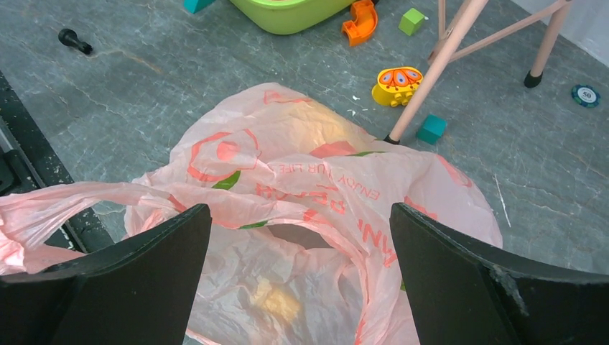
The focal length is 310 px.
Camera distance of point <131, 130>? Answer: approx. 39.9 centimeters
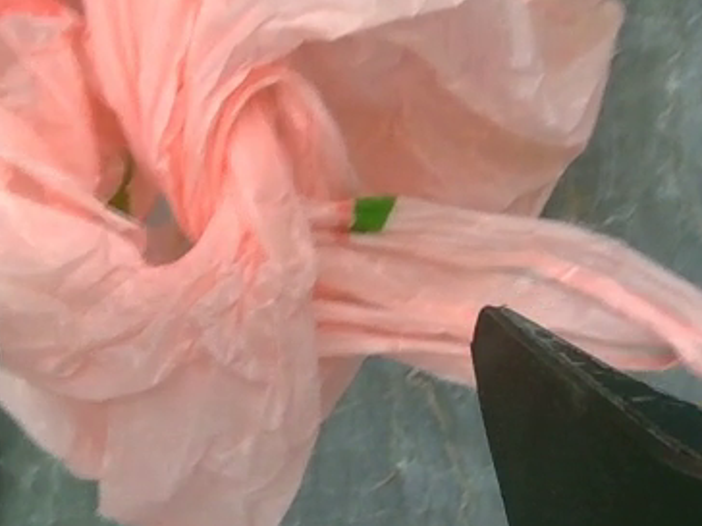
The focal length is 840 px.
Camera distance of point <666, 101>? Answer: approx. 29.9 centimeters
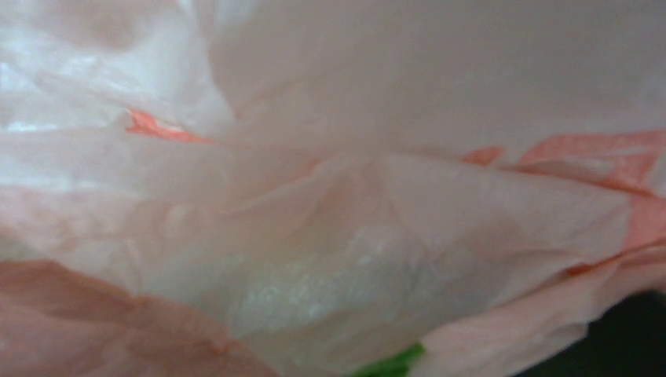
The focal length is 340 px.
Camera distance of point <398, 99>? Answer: approx. 15.0 centimeters
